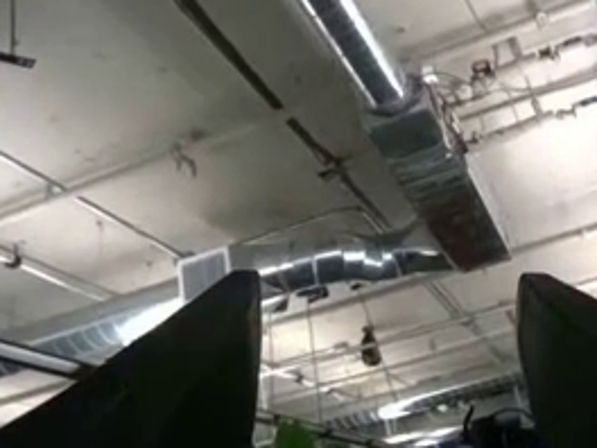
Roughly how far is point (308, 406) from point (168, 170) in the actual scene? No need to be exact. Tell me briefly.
approx 2.3 metres
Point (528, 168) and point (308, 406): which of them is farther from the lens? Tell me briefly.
Point (308, 406), I'd say.
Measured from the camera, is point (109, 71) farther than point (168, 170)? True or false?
False
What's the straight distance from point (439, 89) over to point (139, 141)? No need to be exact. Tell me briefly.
About 1.2 metres apart.
